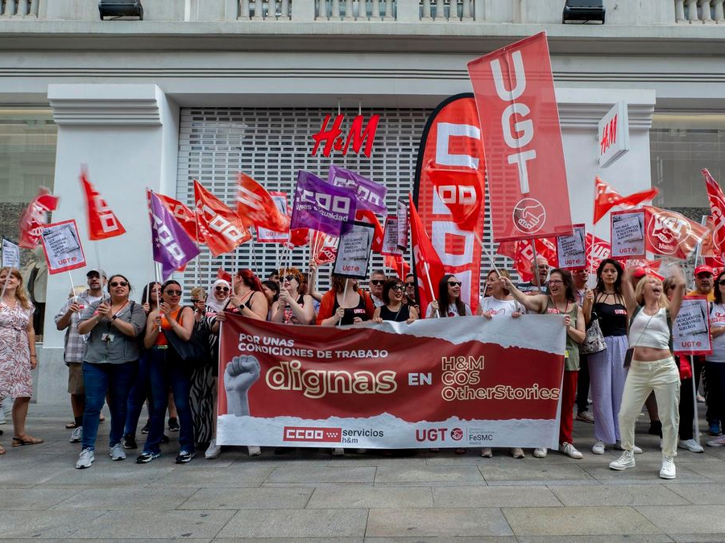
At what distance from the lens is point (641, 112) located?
1110cm

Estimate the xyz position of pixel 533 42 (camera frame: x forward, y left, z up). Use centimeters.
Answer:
(613, -171, 230)

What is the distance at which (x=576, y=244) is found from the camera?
8129 mm

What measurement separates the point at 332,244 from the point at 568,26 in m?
5.87

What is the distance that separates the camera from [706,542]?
3762 millimetres

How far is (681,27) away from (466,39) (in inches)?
153

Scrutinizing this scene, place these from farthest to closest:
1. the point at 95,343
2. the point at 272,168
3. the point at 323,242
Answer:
1. the point at 272,168
2. the point at 323,242
3. the point at 95,343

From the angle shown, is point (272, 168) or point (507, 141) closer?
point (507, 141)

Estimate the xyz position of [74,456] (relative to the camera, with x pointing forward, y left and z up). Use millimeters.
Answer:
(6311, 3071, -1975)

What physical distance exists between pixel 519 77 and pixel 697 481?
4.08 metres

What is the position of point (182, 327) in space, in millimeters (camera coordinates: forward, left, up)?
(5952, 1799, -563)

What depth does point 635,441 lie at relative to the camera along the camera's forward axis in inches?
272

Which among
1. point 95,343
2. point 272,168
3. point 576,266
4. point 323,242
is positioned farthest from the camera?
point 272,168

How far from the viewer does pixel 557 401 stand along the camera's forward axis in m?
6.10

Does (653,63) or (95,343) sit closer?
(95,343)

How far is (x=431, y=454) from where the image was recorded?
616cm

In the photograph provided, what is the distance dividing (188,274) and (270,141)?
303 centimetres

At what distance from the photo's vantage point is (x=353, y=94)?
11197 mm

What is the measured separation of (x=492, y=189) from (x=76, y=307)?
15.4 ft

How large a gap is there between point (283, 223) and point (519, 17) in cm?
631

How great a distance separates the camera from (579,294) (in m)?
6.77

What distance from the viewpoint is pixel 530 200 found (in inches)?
242

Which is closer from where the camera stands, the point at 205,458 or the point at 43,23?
the point at 205,458
